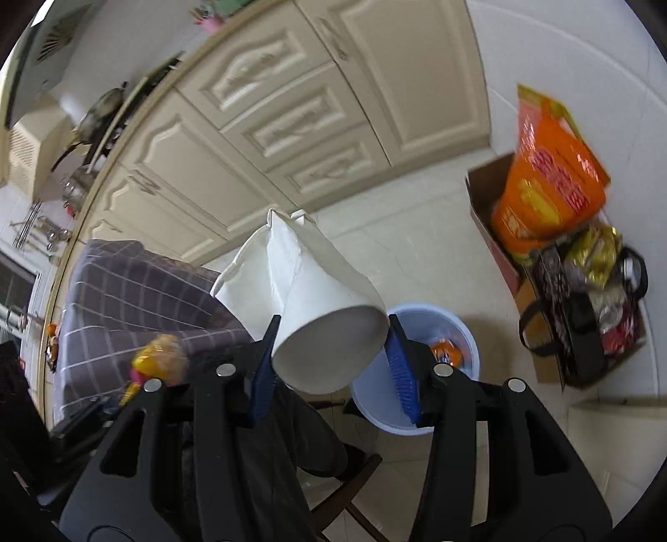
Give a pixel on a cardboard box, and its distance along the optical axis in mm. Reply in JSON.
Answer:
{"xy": [484, 200], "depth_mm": 667}

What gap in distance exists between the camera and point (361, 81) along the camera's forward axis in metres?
0.59

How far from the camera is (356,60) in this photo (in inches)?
20.91

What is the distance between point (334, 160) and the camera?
0.84m

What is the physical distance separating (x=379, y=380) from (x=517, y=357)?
0.38 meters

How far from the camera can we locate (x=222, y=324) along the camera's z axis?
39.2 cm

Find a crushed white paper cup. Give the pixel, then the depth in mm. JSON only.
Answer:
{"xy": [317, 300], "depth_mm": 96}

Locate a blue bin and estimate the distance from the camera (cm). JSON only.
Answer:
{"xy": [463, 334], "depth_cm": 40.5}

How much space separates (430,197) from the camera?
85.6 cm

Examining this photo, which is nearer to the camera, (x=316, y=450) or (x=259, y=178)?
(x=316, y=450)

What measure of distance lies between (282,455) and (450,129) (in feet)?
3.16

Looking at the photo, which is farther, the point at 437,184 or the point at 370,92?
the point at 437,184

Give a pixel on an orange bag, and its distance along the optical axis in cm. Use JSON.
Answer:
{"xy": [546, 175], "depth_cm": 38.0}

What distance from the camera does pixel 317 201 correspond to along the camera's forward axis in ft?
3.32

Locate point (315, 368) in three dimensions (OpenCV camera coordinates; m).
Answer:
(-0.008, 0.047, 0.102)

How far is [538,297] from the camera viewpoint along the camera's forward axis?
0.34 meters

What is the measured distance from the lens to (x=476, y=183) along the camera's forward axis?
61.9 centimetres

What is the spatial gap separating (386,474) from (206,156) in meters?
1.14

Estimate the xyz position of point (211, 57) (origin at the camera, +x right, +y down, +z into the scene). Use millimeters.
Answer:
(-325, -525, 461)

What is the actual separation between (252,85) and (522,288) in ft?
2.82

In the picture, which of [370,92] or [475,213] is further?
[370,92]
